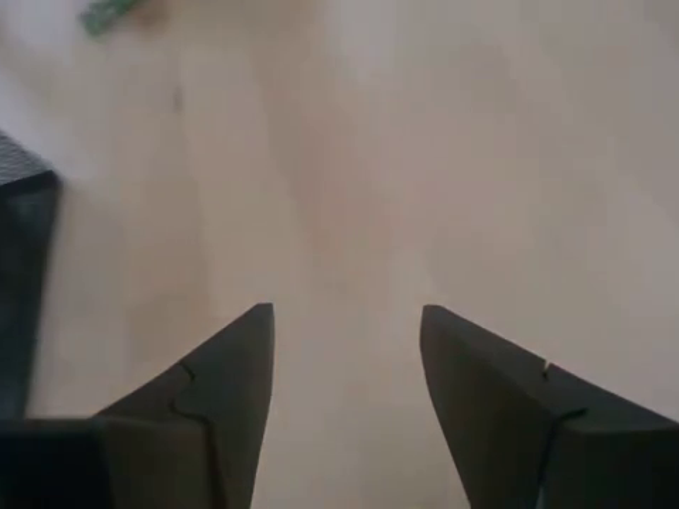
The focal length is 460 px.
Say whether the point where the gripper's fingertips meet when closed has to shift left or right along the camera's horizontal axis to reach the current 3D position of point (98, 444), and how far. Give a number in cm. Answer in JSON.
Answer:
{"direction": "left", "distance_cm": 2.2}

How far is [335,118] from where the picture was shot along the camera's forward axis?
0.239m

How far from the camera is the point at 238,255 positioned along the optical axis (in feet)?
0.706

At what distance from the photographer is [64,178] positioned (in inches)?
10.36

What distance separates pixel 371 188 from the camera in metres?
0.216

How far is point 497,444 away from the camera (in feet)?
0.246

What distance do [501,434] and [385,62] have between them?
218 millimetres

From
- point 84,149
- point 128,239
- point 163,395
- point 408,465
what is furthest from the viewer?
point 84,149

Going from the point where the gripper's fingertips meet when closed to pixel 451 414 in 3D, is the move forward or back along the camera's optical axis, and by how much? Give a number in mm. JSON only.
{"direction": "back", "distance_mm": 19}

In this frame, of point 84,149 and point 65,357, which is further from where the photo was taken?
point 84,149

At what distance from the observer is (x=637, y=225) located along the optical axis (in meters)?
0.184

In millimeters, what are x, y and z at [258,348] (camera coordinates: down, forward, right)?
(17, 80, -14)

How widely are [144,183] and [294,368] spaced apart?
0.138 metres

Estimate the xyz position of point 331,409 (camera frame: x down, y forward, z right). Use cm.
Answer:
(5.9, 17.7, -0.3)

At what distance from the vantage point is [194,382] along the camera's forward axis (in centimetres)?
6.5

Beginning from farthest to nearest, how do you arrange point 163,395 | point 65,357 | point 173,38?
point 173,38, point 65,357, point 163,395

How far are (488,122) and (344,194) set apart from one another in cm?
7.5

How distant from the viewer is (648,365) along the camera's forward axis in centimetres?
16.2

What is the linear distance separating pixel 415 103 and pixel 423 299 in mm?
103

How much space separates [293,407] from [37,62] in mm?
320

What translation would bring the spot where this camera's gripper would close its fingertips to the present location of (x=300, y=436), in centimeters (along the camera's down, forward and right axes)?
(5.1, 6.5, -1.9)

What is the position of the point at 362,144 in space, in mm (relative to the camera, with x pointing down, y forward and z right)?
(-54, 228, 11)

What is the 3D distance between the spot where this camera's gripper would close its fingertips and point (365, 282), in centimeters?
8.7

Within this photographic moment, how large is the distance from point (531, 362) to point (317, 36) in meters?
0.245

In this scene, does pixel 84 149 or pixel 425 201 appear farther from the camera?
pixel 84 149

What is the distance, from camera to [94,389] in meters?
0.200

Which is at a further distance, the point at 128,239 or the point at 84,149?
the point at 84,149
